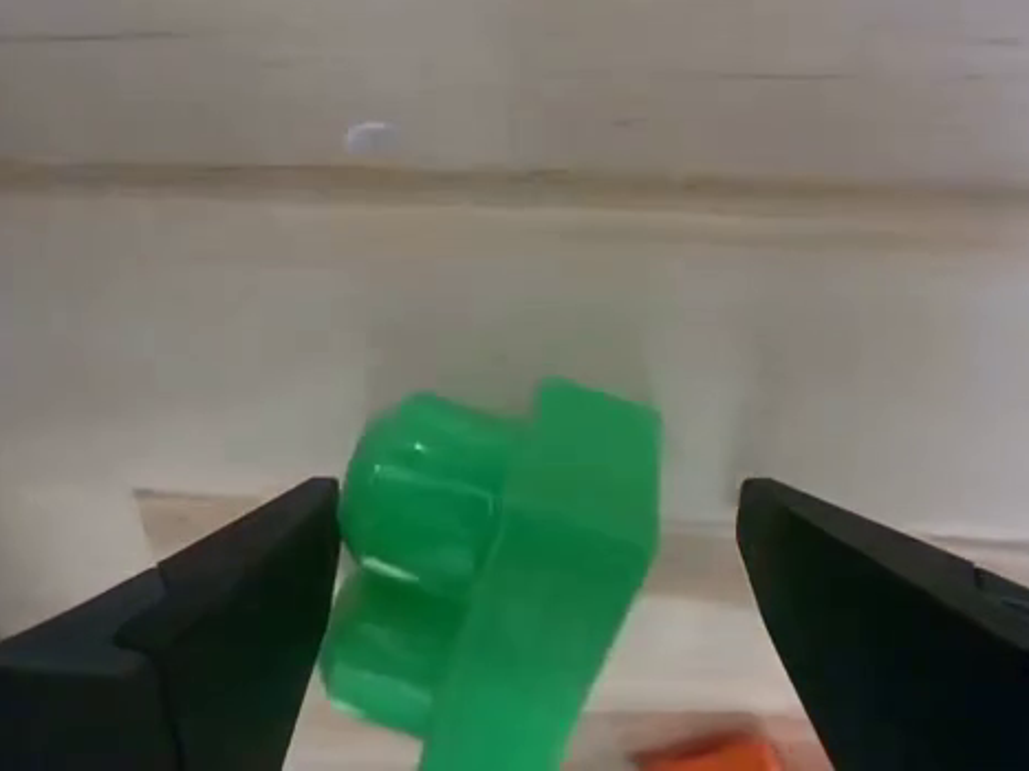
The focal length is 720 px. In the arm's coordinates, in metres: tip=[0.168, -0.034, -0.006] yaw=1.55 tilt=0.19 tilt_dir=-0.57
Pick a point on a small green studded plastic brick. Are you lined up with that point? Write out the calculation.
Small green studded plastic brick: pixel (459, 683)
Spot straight below the gripper: (543, 505)
Offset right in the picture ≈ -0.010 m
Offset up in the picture ≈ -0.007 m
Picture right, in the arm's axes = (cos(yaw), sin(yaw)) = (cos(1.55), sin(1.55)) = (0.021, 1.000)
Picture up, in the arm's axes = (-sin(yaw), cos(yaw)) = (-1.000, 0.021)
Move = offset right · picture right + offset up · picture up = -0.010 · (0.021, 1.000) + (-0.007) · (-1.000, 0.021) = (0.007, -0.010) m
Target = tip + move = (0.168, -0.034) + (0.007, -0.010) = (0.175, -0.044) m
Distance to move = √(0.007² + (-0.010)²) = 0.012 m
Lined up (within 0.02 m)? 0.012 < 0.02, so yes
